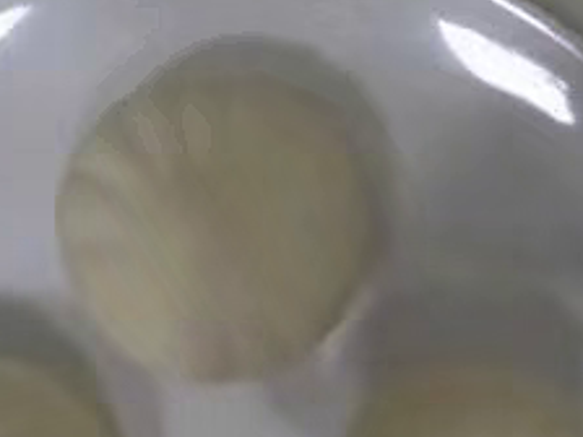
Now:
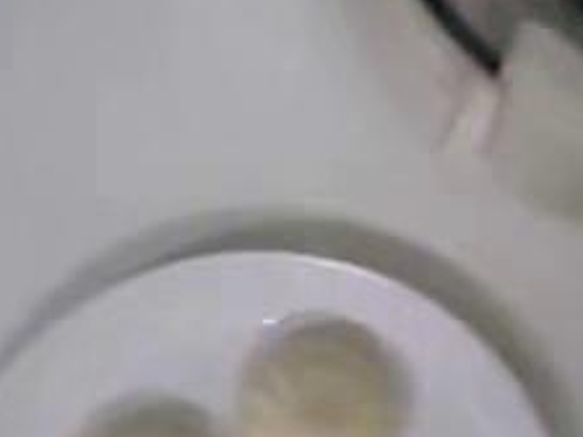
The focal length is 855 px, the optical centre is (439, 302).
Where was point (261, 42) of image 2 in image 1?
out of view
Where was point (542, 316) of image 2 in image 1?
out of view
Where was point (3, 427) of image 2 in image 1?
out of view
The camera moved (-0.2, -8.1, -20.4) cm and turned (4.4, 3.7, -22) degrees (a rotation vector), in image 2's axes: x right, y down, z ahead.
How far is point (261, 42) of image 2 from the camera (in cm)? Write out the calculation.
Match in image 1: out of view, so can't triangulate
Estimated depth ~ 44.5 cm
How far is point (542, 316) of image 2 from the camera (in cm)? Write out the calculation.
Match in image 1: out of view, so can't triangulate
Estimated depth ~ 46.7 cm
